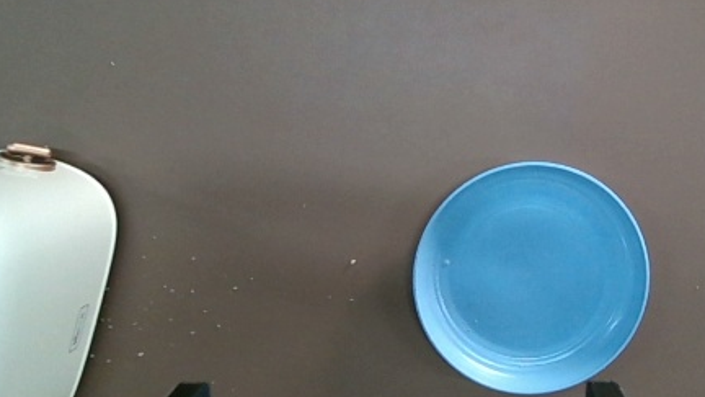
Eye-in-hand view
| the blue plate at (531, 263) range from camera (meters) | 0.548 |
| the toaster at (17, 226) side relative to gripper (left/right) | left |
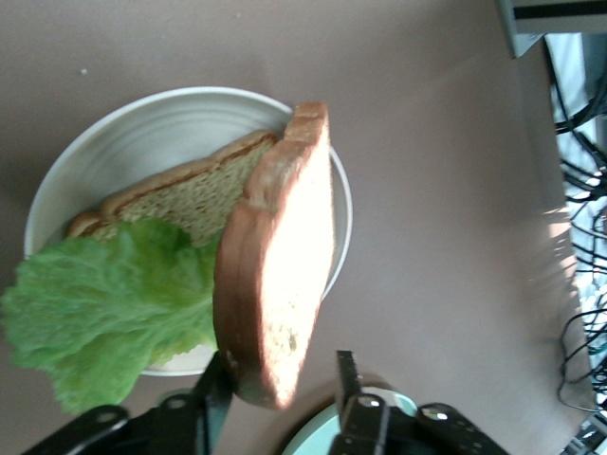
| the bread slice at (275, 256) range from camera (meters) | 0.121 |
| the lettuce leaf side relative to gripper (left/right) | left |
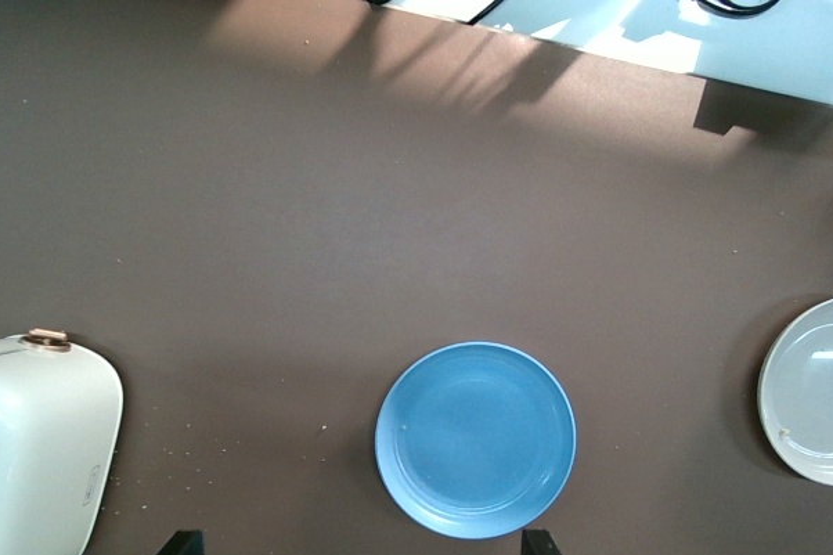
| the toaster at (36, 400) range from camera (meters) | 0.391 |
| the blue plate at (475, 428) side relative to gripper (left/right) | right |
